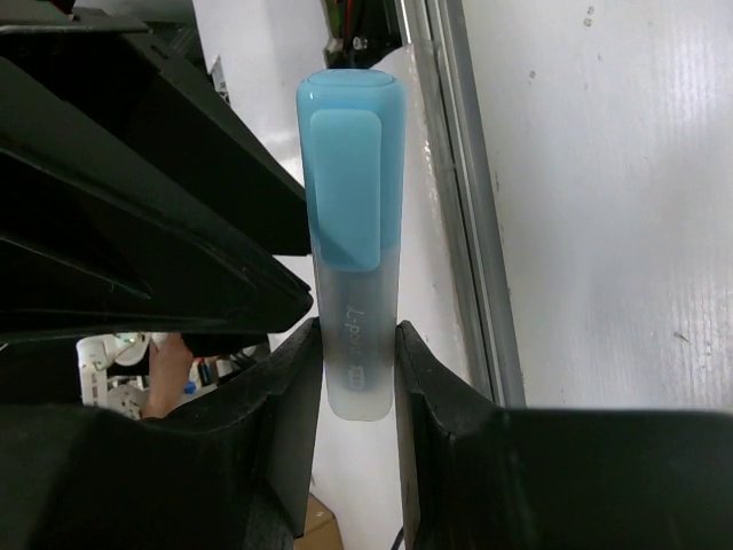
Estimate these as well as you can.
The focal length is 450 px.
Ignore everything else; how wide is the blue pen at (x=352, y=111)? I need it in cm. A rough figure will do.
2 centimetres

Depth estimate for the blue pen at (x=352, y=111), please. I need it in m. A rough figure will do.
0.09 metres

